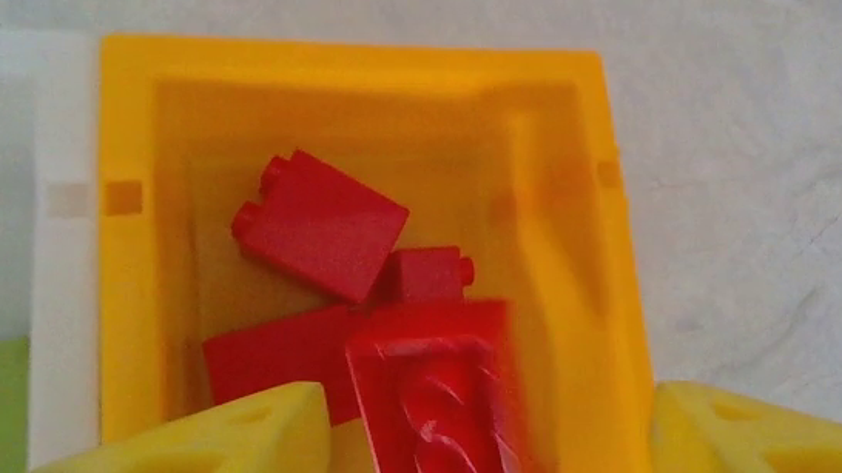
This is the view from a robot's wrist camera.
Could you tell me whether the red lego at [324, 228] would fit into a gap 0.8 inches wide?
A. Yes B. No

B

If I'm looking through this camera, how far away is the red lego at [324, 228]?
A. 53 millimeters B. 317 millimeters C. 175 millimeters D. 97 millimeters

C

